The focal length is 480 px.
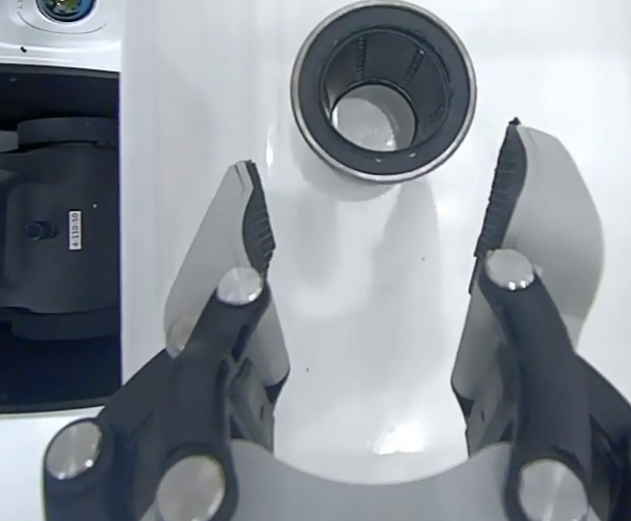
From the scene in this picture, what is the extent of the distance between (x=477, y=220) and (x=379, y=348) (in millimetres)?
66

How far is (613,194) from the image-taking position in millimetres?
187

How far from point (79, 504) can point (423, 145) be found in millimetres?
99

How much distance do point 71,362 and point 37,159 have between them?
212 mm

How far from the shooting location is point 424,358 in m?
0.205

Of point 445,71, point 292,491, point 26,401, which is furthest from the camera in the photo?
point 26,401

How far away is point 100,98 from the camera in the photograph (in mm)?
486

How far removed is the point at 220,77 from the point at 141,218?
0.104m

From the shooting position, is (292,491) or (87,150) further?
(87,150)

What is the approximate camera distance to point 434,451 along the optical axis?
21.0 centimetres

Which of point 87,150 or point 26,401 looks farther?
point 87,150

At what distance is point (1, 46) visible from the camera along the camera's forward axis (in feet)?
1.387

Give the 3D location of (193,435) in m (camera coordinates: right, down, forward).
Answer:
(-0.016, 0.023, 0.073)

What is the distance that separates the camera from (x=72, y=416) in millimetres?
470

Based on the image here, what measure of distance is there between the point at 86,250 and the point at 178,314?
0.503 meters

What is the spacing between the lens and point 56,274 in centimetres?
54.7

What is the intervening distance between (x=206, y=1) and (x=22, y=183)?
1.421ft

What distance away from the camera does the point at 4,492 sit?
490 millimetres

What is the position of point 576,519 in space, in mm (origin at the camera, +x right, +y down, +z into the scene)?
(30, 30, 57)

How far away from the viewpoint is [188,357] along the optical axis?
0.085 m

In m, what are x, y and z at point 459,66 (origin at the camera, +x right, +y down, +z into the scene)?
(0.037, -0.052, 0.121)

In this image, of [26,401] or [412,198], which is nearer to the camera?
[412,198]

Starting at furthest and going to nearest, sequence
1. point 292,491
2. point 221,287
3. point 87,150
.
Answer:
point 87,150 > point 221,287 > point 292,491
